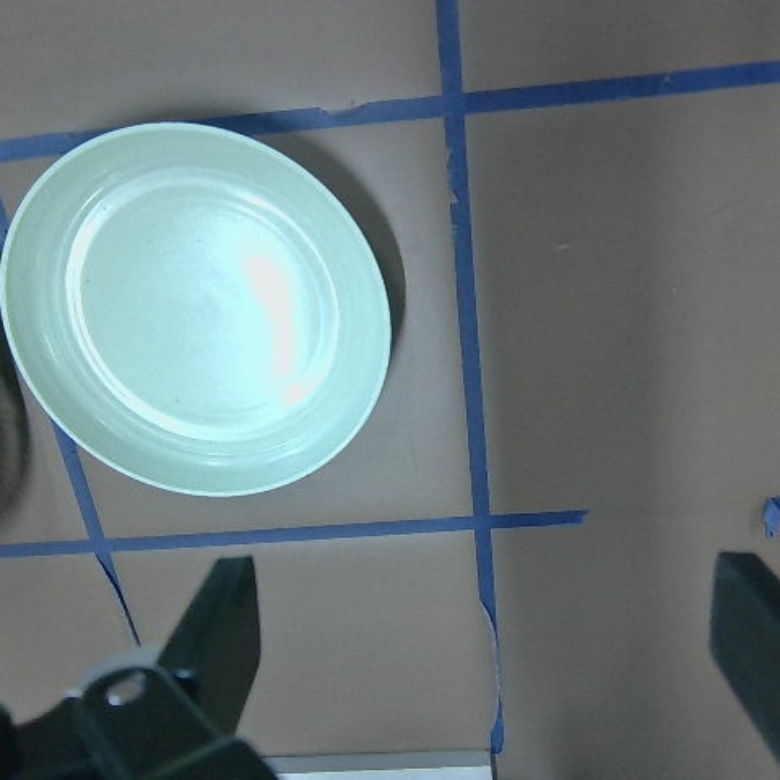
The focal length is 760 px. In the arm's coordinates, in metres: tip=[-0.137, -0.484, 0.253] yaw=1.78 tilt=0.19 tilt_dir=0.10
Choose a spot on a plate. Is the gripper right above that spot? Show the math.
Plate: at (194, 299)
Where the gripper would land: (470, 274)
Error right in the picture ≈ -0.144 m
Error up in the picture ≈ -0.011 m
Picture right, in the arm's axes = (cos(yaw), sin(yaw)) = (cos(1.78), sin(1.78)) = (-0.208, 0.978)
Picture up, in the arm's axes = (-sin(yaw), cos(yaw)) = (-0.978, -0.208)
Move = error right × picture right + error up × picture up = -0.144 × (-0.208, 0.978) + (-0.011) × (-0.978, -0.208) = (0.041, -0.139) m
Target = tip + move = (-0.137, -0.484) + (0.041, -0.139) = (-0.096, -0.623) m
Distance to move = √(0.041² + (-0.139)²) = 0.145 m
Lined up (within 0.02 m)? 0.145 ≥ 0.02, so no
